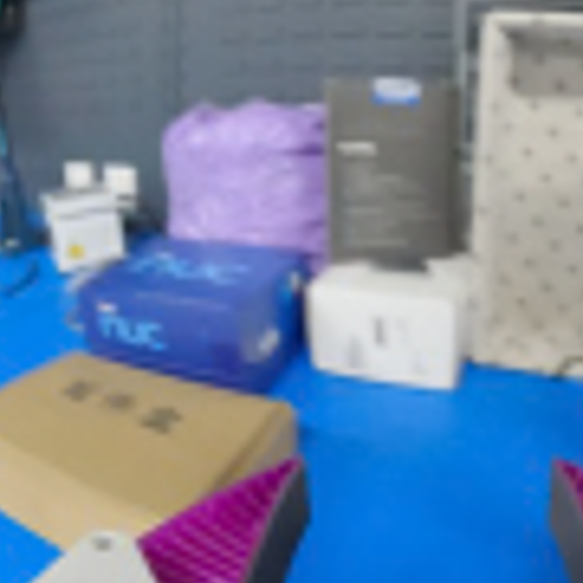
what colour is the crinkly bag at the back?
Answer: The bag is light purple.
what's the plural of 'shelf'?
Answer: shelves
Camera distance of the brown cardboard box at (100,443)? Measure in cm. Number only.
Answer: 37.4
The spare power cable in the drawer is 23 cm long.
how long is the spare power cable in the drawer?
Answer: The spare power cable is 23 cm long.
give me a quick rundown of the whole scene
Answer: Several boxes and a crinkly bag sit on a bright blue surface in front of a dark grey wall. There's a cardboard box near the front left, with blue, white and dark grey boxes behind it and a dotted fabric bin at the right. Two gripper fingers with ribbed magenta pads show at the bottom, and the image is blurry.
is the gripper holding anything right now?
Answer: Nothing, it looks empty
